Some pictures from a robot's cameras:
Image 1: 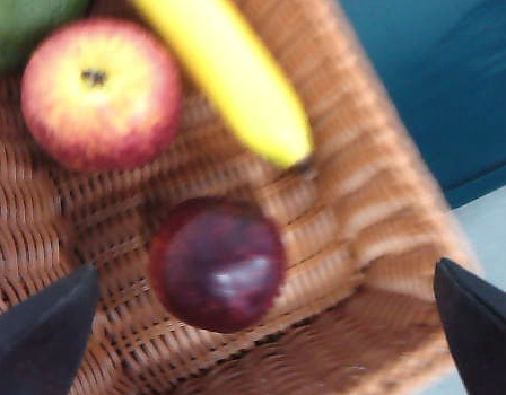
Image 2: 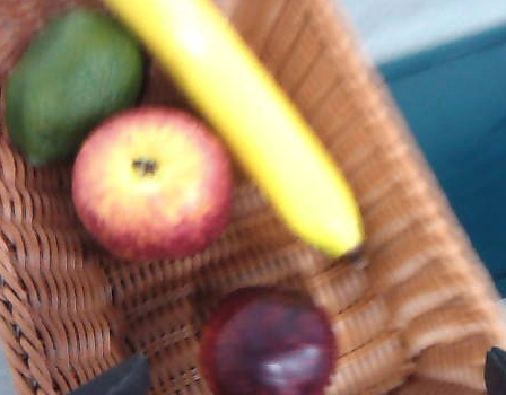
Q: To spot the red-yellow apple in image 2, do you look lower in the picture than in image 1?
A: yes
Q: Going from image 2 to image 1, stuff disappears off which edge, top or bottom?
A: top
